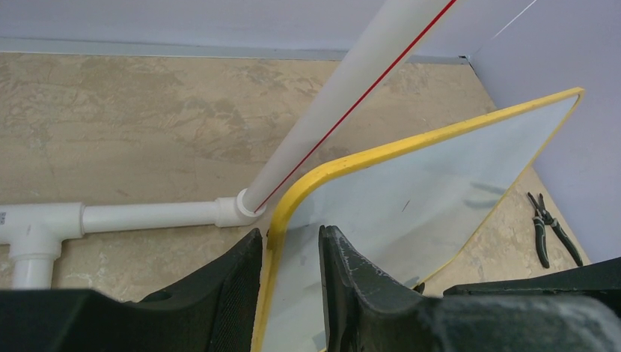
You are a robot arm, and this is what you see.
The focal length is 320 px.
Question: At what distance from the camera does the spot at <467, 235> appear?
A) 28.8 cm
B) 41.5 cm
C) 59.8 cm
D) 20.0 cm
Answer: B

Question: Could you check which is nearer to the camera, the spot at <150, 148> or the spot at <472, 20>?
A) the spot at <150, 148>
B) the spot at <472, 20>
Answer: A

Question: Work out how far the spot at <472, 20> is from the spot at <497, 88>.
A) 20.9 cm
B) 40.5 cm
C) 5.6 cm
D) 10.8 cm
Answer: A

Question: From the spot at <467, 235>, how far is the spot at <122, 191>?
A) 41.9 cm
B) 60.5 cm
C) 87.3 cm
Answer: A

